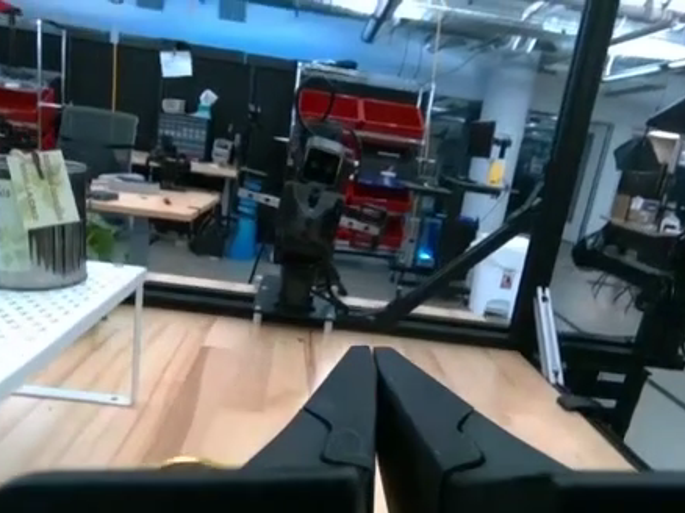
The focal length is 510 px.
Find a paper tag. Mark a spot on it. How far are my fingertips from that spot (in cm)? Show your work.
Where the fingertips would meet: pixel (374, 375), depth ≈ 11.0 cm
Paper tag: pixel (44, 193), depth ≈ 34.7 cm
Forward = object depth - fingertip depth = 34.7 - 11.0 = 23.7 cm
Right of the fingertips ≈ -20.6 cm
Down from the fingertips ≈ -8.4 cm
Distance = √(forward² + right² + down²) = √(23.7² + (-20.6)² + (-8.4)²) = 32.5 cm
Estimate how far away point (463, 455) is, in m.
0.062
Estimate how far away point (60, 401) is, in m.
0.480
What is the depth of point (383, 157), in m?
4.658
